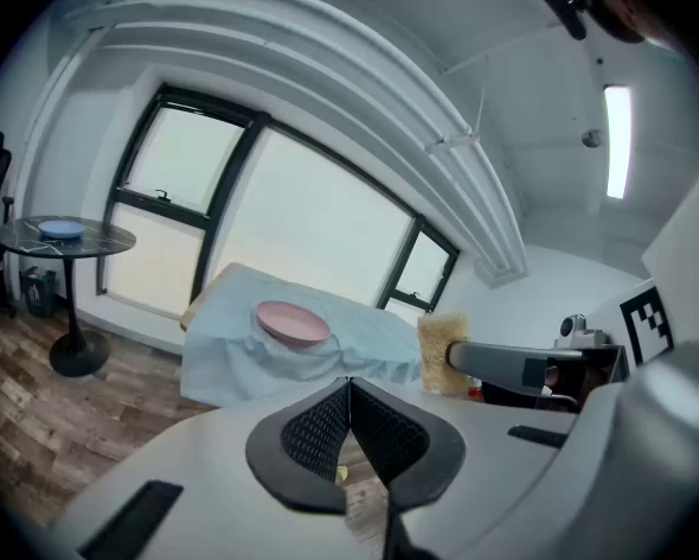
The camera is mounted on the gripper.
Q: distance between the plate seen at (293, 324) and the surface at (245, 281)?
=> 14.0 inches
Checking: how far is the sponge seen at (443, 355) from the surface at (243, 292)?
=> 27.0 inches
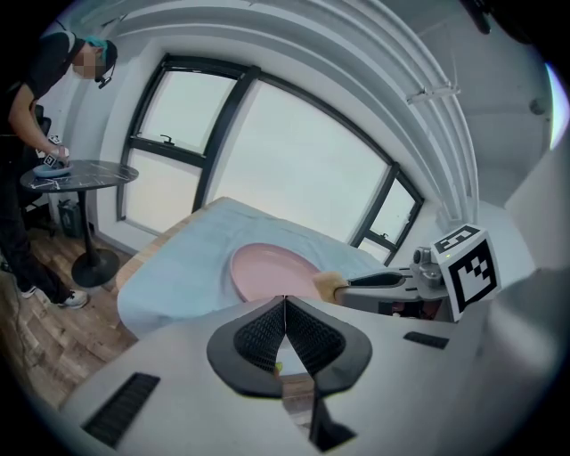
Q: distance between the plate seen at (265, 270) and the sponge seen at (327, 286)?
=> 7.5 inches
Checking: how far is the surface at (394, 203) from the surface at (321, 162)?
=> 41.4 inches
